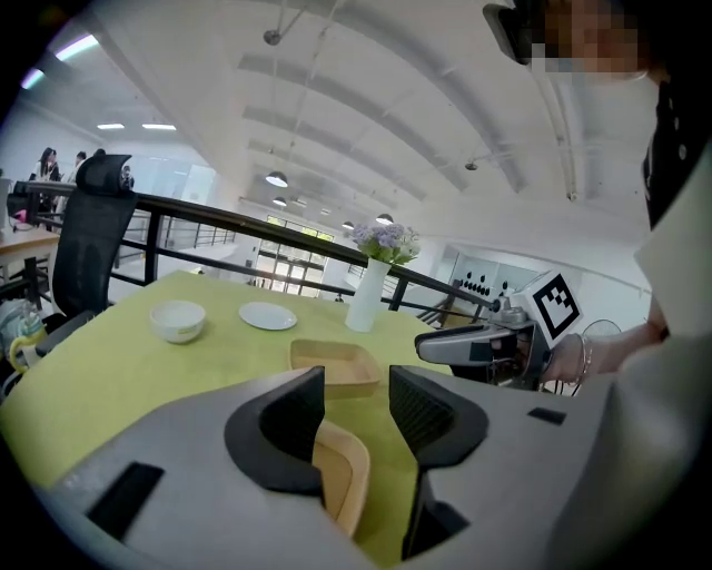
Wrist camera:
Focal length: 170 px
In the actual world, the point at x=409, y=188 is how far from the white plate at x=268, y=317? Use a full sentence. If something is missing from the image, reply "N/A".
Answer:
The distance from the point at x=409, y=188 to the white plate at x=268, y=317 is 5.22 metres.
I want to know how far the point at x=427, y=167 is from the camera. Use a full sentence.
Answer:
The point at x=427, y=167 has a depth from the camera of 3.36 metres.
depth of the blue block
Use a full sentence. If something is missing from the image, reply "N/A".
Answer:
N/A
